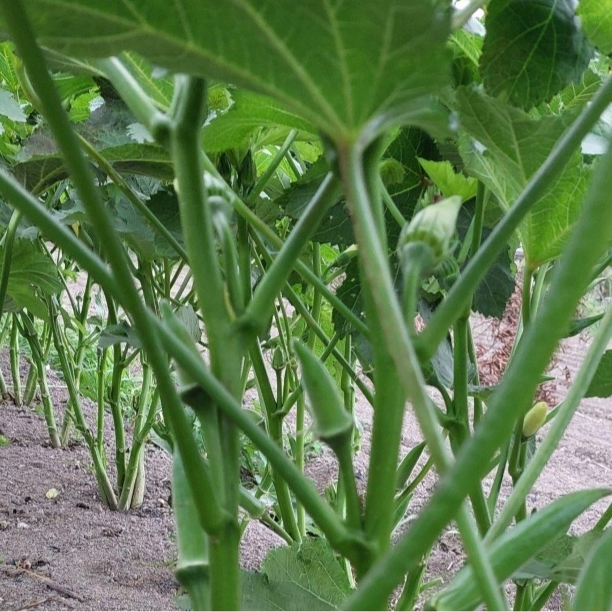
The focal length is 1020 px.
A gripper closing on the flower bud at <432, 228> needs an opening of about 2.7 cm.
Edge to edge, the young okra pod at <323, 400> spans 1.8 cm.
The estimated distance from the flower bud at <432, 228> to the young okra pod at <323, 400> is 12.4 cm.
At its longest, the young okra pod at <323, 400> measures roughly 6.9 cm.
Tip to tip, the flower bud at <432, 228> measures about 5.2 cm.
